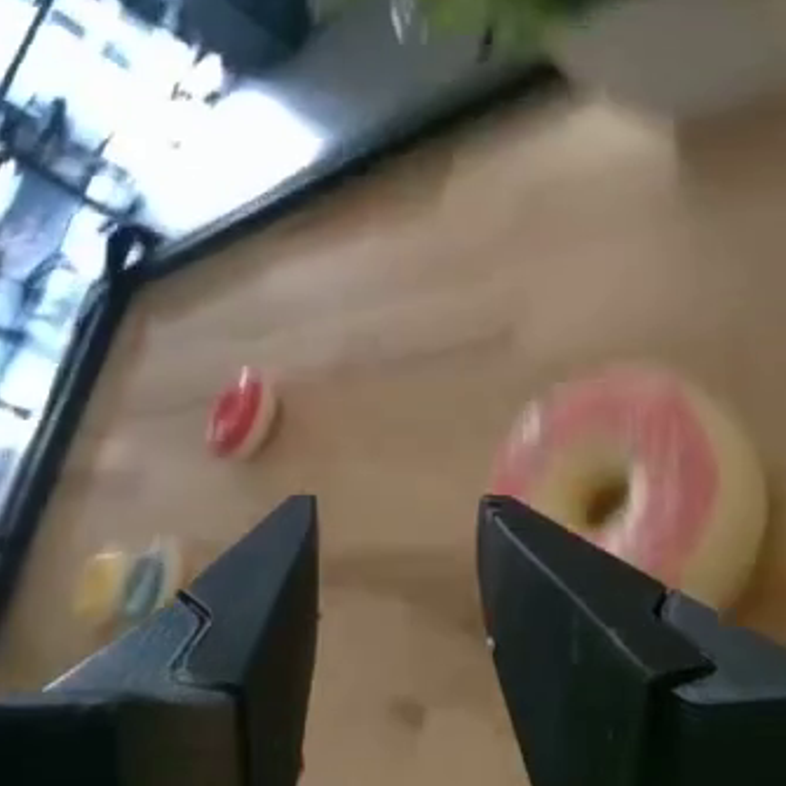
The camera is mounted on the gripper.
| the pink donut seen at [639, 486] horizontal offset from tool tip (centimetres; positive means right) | +8.1 |
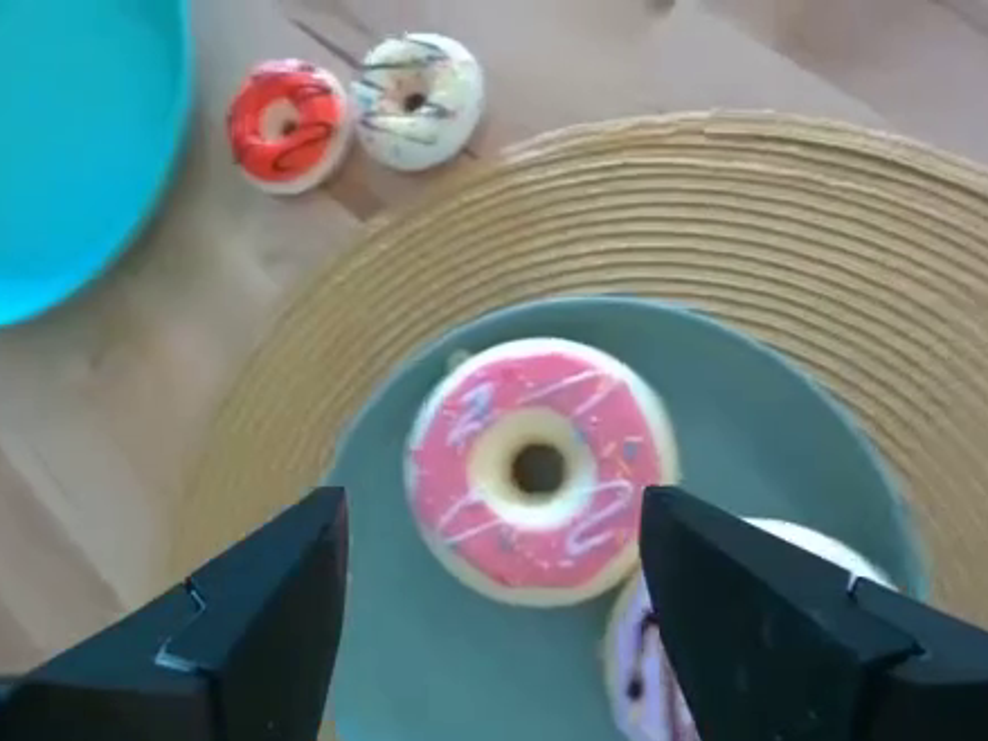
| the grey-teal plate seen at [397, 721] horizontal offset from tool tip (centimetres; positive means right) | -2.6 |
